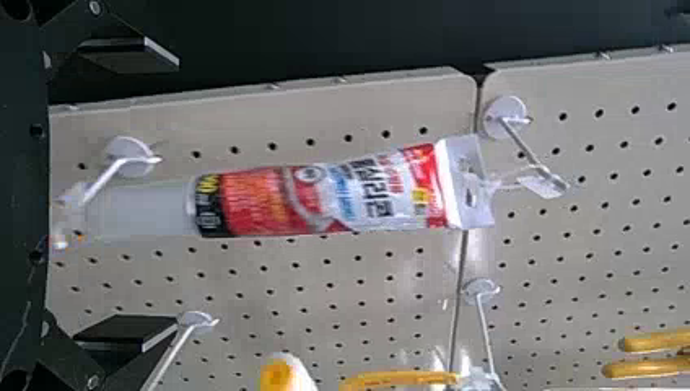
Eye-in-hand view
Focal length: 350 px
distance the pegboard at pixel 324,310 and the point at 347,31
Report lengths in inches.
around 10.1 in
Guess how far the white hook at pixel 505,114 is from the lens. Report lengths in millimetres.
around 270 mm
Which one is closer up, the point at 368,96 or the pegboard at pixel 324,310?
the point at 368,96
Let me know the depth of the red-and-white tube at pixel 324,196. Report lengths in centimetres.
around 17.5 cm
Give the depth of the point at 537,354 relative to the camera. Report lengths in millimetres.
around 415 mm
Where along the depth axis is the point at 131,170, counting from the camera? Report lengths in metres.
around 0.264 m
